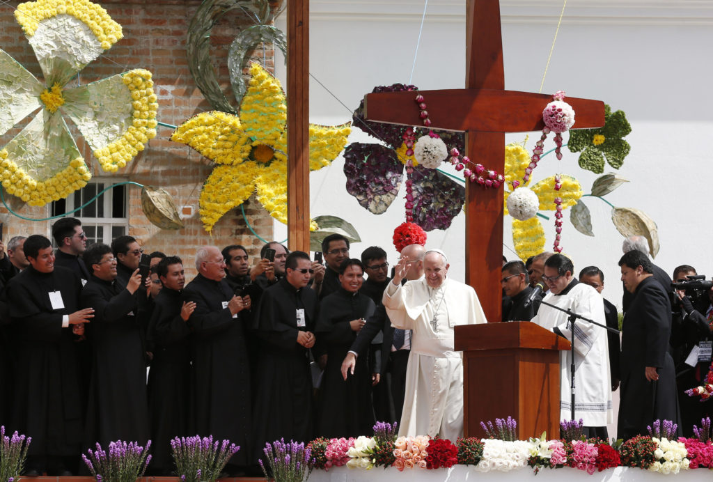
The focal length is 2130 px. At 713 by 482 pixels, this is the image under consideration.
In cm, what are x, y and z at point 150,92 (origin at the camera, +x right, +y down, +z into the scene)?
(-233, -168, 2395)

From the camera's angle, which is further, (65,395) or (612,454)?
(65,395)

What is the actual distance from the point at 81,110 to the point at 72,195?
4.84ft

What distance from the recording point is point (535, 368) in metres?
13.5

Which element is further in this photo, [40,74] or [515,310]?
[40,74]

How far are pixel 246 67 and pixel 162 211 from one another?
2.03 m

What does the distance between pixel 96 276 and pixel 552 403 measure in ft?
13.5

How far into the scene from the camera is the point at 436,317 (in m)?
15.4

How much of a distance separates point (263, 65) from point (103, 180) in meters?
2.34

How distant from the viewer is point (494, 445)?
1273cm

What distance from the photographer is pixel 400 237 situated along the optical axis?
650 inches

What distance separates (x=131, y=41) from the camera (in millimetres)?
25141

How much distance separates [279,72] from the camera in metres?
25.3

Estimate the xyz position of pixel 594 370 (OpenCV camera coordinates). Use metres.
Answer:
(1.79, 0.98, 16.03)

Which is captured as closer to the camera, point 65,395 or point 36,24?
point 65,395

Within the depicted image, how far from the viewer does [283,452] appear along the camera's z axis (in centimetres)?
1326

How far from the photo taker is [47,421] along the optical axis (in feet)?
50.8

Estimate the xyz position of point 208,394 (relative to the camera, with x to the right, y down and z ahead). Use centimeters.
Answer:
(-112, 116, 1608)

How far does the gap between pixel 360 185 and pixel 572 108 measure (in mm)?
9276

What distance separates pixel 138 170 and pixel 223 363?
926cm

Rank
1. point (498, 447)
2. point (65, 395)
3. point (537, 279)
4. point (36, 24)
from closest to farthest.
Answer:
point (498, 447)
point (65, 395)
point (537, 279)
point (36, 24)

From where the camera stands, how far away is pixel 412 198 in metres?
24.6

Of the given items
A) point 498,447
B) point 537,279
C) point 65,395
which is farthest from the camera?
point 537,279
